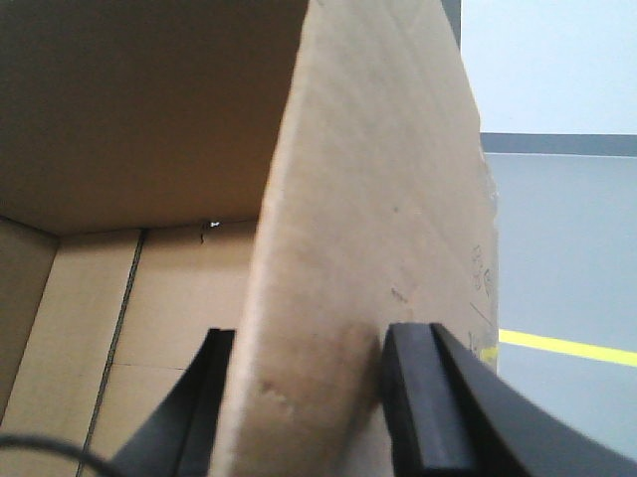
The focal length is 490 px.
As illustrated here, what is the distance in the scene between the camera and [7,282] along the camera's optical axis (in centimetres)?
41.2

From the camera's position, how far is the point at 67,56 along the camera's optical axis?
20.9cm

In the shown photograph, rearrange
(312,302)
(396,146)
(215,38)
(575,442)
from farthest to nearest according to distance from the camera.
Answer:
1. (215,38)
2. (396,146)
3. (312,302)
4. (575,442)

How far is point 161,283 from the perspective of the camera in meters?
0.403

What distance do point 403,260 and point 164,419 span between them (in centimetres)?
7.3

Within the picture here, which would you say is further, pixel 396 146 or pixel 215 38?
pixel 215 38

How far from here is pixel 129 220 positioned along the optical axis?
394 millimetres

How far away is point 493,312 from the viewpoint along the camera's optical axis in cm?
25.2

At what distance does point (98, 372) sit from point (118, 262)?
0.302 ft

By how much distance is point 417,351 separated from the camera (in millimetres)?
94

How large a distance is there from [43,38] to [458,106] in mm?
165

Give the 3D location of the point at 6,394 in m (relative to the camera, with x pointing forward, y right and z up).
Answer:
(0.394, -0.250, -0.138)

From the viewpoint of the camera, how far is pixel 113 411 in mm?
368

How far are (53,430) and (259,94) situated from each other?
0.325 meters

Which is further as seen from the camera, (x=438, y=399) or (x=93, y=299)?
(x=93, y=299)

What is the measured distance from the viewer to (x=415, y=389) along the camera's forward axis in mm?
85

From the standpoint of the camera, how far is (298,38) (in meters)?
0.180

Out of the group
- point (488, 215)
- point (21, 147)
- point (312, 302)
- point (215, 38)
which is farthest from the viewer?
point (21, 147)

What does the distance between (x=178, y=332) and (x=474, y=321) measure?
24.7 centimetres

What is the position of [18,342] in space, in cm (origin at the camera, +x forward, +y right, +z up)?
(41.7, -25.4, -10.2)

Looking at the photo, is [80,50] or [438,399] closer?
[438,399]

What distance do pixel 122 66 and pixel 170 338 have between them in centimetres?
22.8

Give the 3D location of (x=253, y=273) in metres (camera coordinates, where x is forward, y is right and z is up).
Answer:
(0.082, -0.011, -0.009)
